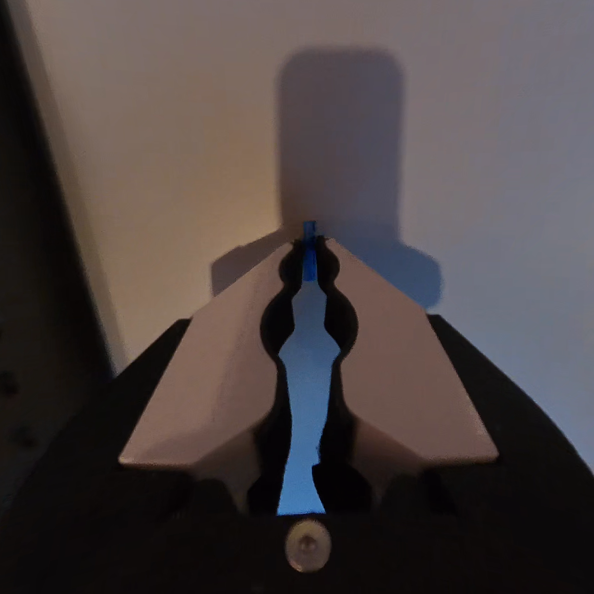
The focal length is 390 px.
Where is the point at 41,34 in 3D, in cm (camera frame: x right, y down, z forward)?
(-9.6, -10.0, 14.5)

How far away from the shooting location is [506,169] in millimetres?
148

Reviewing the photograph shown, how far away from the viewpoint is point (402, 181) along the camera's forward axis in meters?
0.15

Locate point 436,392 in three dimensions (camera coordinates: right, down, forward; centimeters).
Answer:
(2.8, 1.8, 7.6)

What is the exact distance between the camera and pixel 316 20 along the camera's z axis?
0.14 meters

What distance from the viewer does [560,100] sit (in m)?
0.14

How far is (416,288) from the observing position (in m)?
0.16

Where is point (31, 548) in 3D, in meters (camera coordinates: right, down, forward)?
(-0.036, 0.034, 0.057)

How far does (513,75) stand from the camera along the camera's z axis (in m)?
0.14

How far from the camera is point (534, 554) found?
5.3cm

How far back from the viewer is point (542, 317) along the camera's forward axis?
0.527 ft

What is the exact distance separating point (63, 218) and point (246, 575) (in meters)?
0.15

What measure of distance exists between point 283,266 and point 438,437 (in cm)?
6.6

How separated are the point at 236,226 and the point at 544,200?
126 millimetres

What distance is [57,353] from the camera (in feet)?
0.50
